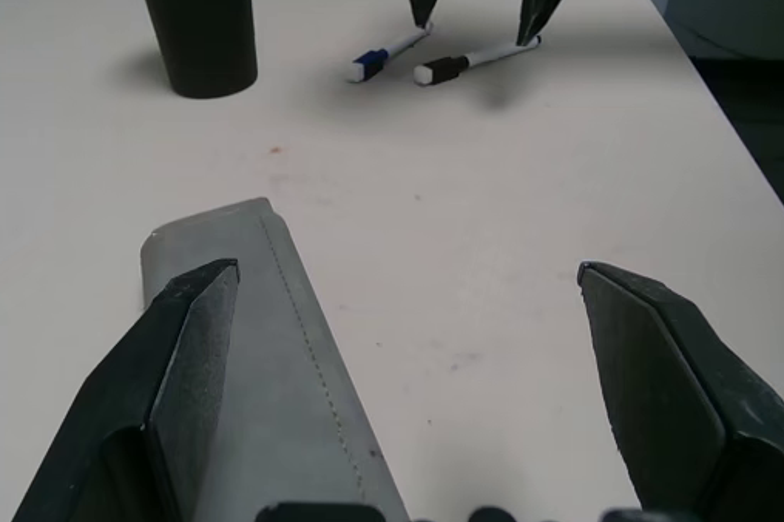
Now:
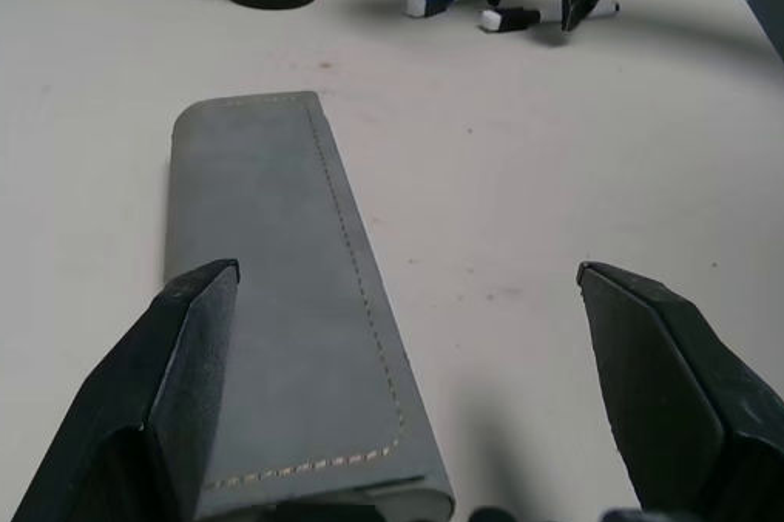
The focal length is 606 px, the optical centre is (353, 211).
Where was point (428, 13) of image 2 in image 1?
[367, 75]
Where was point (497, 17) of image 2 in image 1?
[428, 71]
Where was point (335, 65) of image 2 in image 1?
[285, 148]
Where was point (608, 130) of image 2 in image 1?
[547, 172]
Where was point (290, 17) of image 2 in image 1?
[236, 102]
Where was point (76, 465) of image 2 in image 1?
on the gripper
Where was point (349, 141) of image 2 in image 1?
[308, 228]
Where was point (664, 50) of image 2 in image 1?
[590, 75]
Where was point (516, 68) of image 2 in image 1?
[454, 121]
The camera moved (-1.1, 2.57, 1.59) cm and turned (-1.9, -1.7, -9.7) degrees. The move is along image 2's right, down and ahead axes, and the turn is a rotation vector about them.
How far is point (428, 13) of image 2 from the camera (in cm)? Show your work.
Same point in image 1: (367, 75)
Lens distortion: small
Without the rotation = (367, 75) rotated by (1.9, 1.7, 9.7) degrees = (410, 59)
Disparity in y = 59 − 13 = 46 px
Pixels from centre = 59 − 211 = -152 px
Depth = (focal length × move down − pixels from centre × move ahead) / disparity = (606 × 2.57 − (-152) × 1.59) / 46 = (1557.42 − (-241.68)) / 46 = 1799.1 / 46 = 39.1 cm
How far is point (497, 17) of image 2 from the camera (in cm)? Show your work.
Same point in image 1: (428, 71)
Lens distortion: small
Without the rotation = (428, 71) rotated by (1.9, 1.7, 9.7) degrees = (471, 65)
Disparity in y = 65 − 17 = 48 px
Pixels from centre = 65 − 211 = -146 px
Depth = (focal length × move down − pixels from centre × move ahead) / disparity = (606 × 2.57 − (-146) × 1.59) / 48 = (1557.42 − (-232.14)) / 48 = 1789.56 / 48 = 37.3 cm
